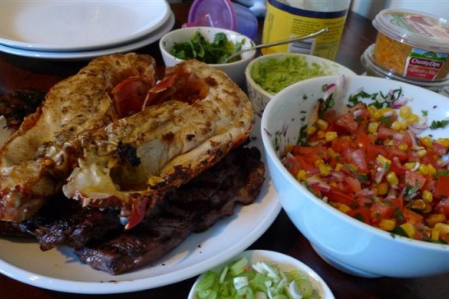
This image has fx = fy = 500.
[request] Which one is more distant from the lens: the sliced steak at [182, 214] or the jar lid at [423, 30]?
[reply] jar lid
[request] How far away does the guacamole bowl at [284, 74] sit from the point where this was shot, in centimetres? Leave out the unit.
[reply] 53.9
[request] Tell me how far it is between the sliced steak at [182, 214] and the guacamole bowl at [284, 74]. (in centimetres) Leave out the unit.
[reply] 22.1
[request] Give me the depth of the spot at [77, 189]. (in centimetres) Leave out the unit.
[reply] 35.8
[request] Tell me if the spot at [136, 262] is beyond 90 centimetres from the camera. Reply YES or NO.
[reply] NO
